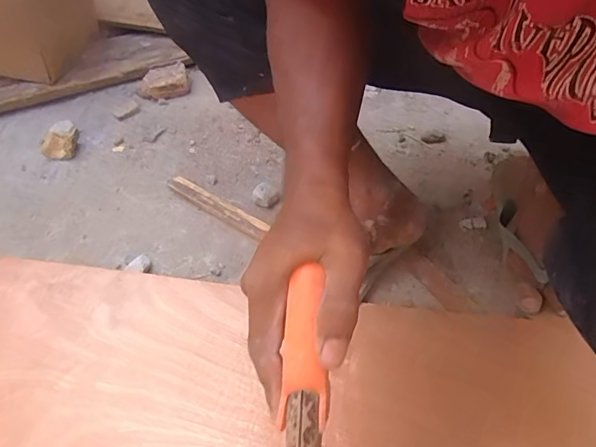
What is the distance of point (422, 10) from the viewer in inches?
12.44

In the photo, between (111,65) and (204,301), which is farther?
(111,65)

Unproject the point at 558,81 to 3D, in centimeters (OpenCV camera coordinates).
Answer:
(14.8, -8.1, 25.0)

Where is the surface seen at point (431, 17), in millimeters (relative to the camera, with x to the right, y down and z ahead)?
(99, -153, 324)

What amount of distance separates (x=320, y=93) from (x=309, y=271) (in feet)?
0.497

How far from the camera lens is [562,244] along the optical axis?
393mm

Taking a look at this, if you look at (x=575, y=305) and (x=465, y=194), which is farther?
(x=465, y=194)

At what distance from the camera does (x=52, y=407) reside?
0.534 m

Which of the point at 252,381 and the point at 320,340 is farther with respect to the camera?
the point at 252,381

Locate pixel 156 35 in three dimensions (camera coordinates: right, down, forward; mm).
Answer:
(-377, -500, 1172)

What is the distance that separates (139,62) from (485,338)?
3.210 ft

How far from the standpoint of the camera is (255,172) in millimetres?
861

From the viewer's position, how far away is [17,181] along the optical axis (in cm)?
89.8

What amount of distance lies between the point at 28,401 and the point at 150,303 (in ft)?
0.592

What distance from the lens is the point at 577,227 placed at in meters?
0.380

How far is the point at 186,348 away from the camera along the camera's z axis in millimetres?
592

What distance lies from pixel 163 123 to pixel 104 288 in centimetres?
43.8

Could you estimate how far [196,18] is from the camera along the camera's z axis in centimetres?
50.1

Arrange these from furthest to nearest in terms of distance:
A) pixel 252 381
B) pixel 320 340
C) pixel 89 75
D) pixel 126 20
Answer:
pixel 126 20, pixel 89 75, pixel 252 381, pixel 320 340

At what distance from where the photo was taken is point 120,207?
0.821m

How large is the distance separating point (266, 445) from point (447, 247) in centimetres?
40.2

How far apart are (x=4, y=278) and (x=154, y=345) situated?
0.303m

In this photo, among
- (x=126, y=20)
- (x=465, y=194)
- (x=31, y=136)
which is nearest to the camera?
(x=465, y=194)
